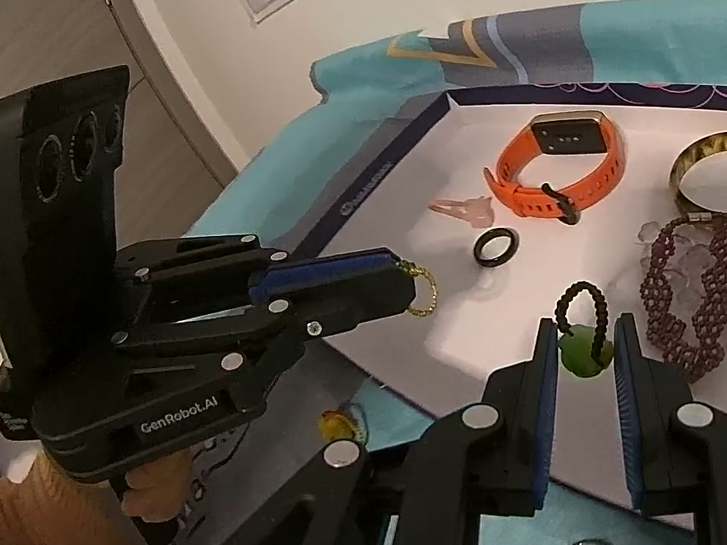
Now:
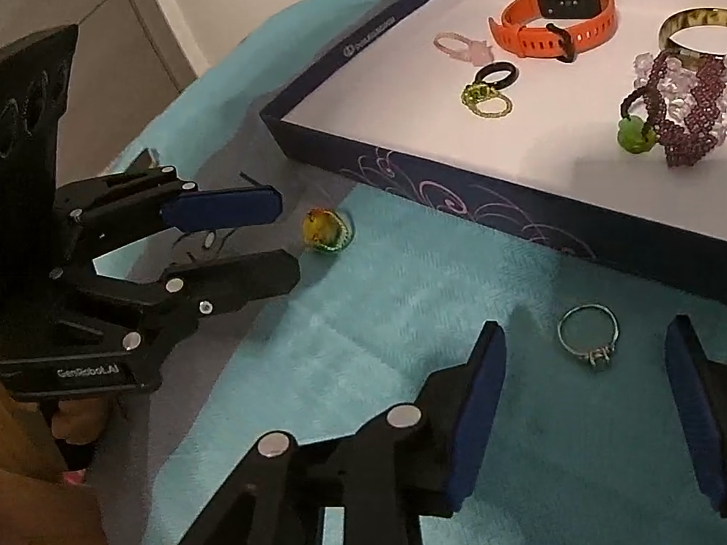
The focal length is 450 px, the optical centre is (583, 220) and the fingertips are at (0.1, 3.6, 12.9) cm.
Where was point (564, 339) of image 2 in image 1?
out of view
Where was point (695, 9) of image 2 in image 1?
[710, 135]
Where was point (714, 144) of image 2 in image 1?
[724, 354]
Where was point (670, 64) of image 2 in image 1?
[678, 236]
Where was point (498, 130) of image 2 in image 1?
[500, 323]
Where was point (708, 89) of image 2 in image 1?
[720, 270]
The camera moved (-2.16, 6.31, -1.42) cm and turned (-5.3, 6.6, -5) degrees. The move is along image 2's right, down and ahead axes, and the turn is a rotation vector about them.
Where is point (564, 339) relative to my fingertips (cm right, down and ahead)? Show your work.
Same point in image 1: out of view, so can't triangulate
Depth ≈ 13.1 cm
Right of the camera = (x − centre x) × depth ÷ focal length = (564 − 583) × 13.1 ÷ 450 = -0.6 cm
Down from the camera = (y − centre y) × depth ÷ focal length = (339 − 220) × 13.1 ÷ 450 = 3.5 cm
Offset = (right, down, depth) − fingertips = (-0.6, 3.5, 13.1) − (0.1, 3.6, 12.9) = (-0.7, -0.1, 0.2) cm
Between the fingers? yes
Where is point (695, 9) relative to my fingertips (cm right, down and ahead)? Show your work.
Same point in image 1: (710, 135)
Lens distortion: too large to triangulate
Depth ≈ 22.9 cm
Right of the camera ≈ 6.4 cm
Down from the camera ≈ -12.0 cm
Offset = (right, down, depth) − fingertips = (6.4, -12.0, 22.9) − (0.1, 3.6, 12.9) = (6.3, -15.6, 10.0) cm
Between the fingers? no
